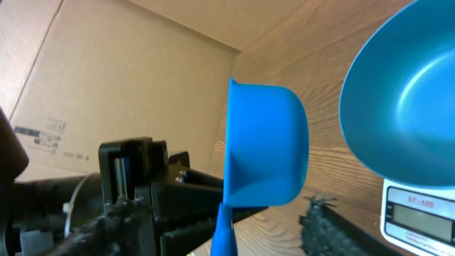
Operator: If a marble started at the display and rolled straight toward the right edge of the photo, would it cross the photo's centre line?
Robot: No.
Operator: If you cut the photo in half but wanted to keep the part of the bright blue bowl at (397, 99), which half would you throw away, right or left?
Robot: Left.
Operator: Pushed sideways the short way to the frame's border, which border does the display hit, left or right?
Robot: Right.
